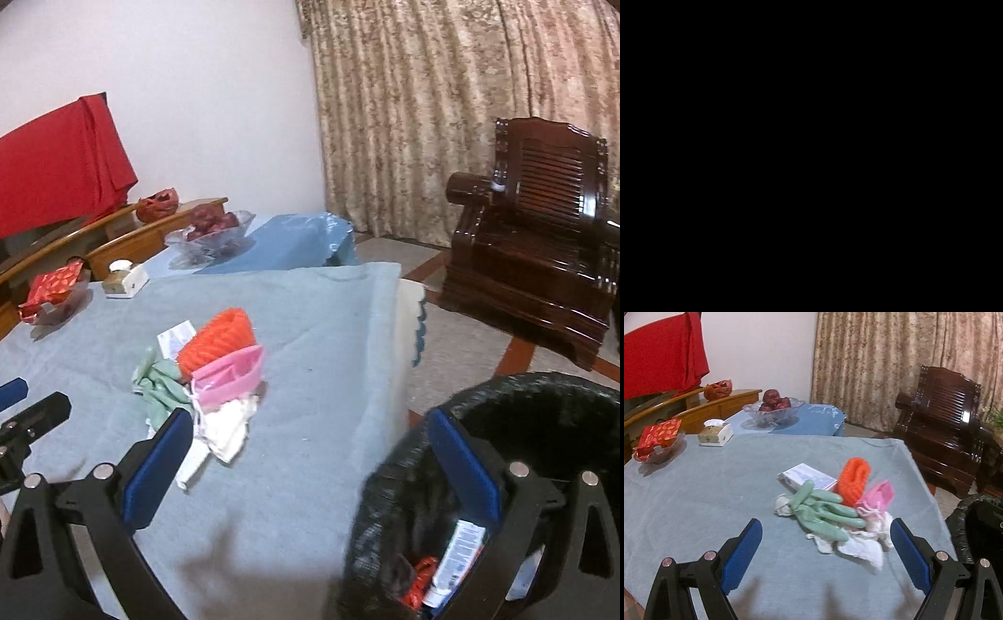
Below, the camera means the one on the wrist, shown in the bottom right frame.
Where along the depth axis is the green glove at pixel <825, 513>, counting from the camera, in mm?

250 mm

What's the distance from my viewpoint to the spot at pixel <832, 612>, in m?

0.150 m

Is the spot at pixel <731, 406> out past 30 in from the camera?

yes

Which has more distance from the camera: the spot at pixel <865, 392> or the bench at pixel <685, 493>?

the spot at pixel <865, 392>

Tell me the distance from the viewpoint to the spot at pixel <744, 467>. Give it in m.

0.425 m

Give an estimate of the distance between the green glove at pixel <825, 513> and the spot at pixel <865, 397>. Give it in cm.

216.7 cm

